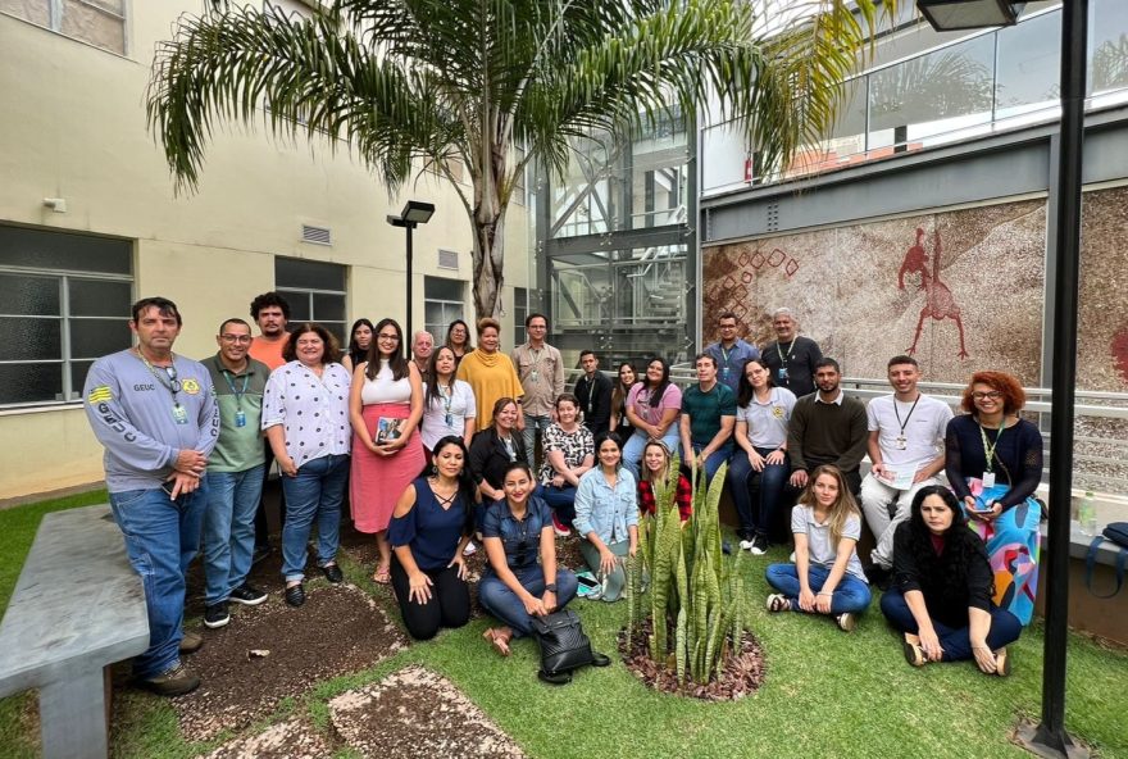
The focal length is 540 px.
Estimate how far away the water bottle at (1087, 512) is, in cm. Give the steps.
Edge pixels: (1086, 490), (1089, 535)
Real span ≈ 28.2 cm
Apparent span = sqrt((1089 - 1086)^2 + (535 - 490)^2) = 45 px
Distance = focal length * real span / apparent span = 540 * 28.2 / 45 = 338.4 cm
